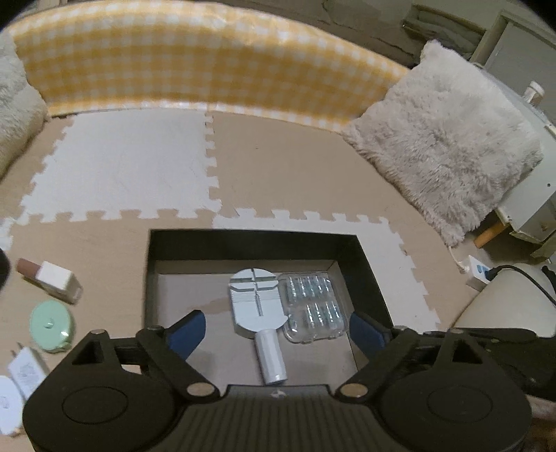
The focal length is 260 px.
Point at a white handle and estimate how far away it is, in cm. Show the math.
Position in the image: (270, 356)
Opposite edges: (258, 359), (281, 353)
Size in the image = sqrt((281 - 258)^2 + (359 - 353)^2) = 24 px
True size: about 2.0 cm
Distance from the camera = focal length * true size / size in the image = 260 * 2.0 / 24 = 21.7 cm
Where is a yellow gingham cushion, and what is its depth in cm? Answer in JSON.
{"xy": [209, 63], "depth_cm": 36.2}
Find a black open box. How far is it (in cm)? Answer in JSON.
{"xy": [254, 240], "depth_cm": 23.4}
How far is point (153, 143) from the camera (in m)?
0.355
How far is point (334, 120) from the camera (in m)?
0.551
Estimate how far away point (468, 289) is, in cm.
39.9
